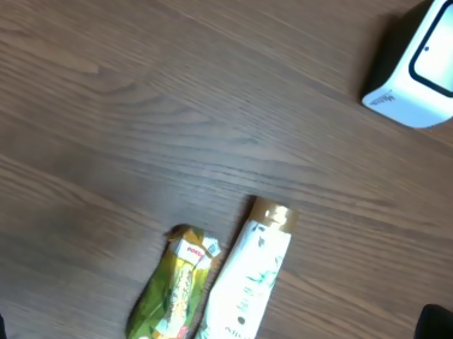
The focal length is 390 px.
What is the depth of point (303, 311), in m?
0.454
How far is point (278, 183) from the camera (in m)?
0.443
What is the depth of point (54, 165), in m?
0.398
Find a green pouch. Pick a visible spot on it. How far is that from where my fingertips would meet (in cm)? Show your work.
Where the fingertips would meet: at (199, 327), depth ~ 9.5 cm
Green pouch: at (171, 298), depth ~ 37.9 cm
Forward = object depth - fingertip depth = 37.9 - 9.5 = 28.4 cm
Right of the fingertips ~ -3.0 cm
Down from the fingertips ~ 7.3 cm
Total distance = sqrt(forward**2 + right**2 + down**2) = sqrt(28.4**2 + (-3.0)**2 + 7.3**2) = 29.5 cm
